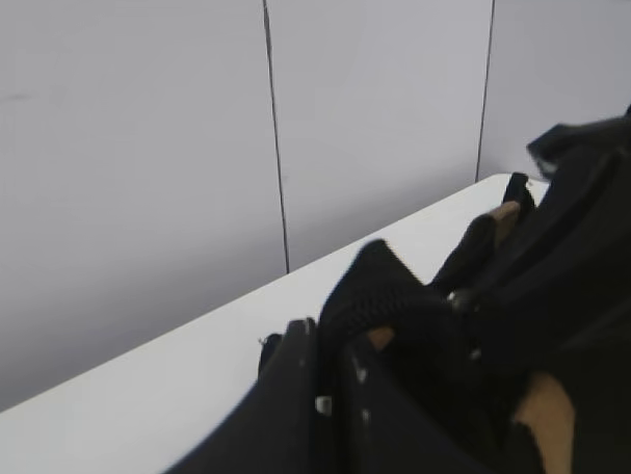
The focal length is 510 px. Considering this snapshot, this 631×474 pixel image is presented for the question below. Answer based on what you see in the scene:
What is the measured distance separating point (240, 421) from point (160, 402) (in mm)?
357

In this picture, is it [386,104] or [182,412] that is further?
[386,104]

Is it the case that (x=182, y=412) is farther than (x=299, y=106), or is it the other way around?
(x=299, y=106)

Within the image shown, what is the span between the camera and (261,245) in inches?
26.24

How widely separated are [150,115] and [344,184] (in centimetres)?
30.2

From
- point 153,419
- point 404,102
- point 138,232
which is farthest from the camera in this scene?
point 404,102

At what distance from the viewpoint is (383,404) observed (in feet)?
0.272

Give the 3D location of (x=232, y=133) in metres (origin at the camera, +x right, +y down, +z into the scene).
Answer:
(-0.095, -0.118, 0.580)

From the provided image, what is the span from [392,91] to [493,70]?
9.09 inches

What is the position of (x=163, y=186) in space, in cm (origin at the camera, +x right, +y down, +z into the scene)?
(-16.3, -5.4, 54.8)

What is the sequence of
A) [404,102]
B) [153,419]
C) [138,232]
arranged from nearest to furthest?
[153,419]
[138,232]
[404,102]

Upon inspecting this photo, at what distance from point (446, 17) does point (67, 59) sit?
53.2cm

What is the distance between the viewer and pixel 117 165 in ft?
1.669

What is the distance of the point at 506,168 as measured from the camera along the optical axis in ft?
2.916

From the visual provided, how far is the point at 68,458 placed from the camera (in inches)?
14.41

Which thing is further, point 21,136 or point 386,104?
point 386,104

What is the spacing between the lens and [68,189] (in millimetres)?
486

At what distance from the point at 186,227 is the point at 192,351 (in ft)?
0.558

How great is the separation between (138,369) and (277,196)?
0.287 m

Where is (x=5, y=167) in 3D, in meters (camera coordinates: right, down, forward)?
(-0.267, -0.060, 0.444)

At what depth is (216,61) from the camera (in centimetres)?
53.8

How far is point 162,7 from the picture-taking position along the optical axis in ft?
1.591

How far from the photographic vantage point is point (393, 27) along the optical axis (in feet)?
2.243
